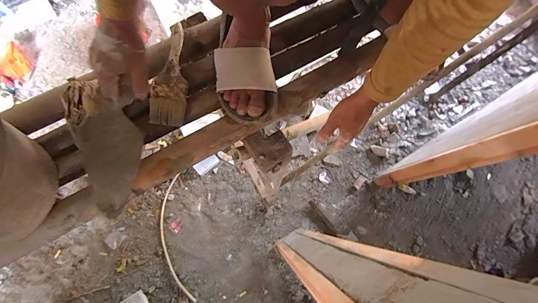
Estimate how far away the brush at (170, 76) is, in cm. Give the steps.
Opposite edges: (178, 22), (169, 126)
Actual size parallel to the image plane: about 19.7 cm
Size in the image = sqrt((178 - 169)^2 + (126 - 22)^2) = 104 px
Focal length: about 270 px
Depth = focal length * actual size / size in the image = 270 * 19.7 / 104 = 51.1 cm
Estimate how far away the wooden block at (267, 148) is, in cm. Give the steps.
Opposite edges: (253, 133), (278, 169)
Actual size parallel to the image plane: about 9.3 cm
Size in the image = sqrt((278 - 253)^2 + (169 - 133)^2) = 44 px
Depth = focal length * actual size / size in the image = 270 * 9.3 / 44 = 57.1 cm
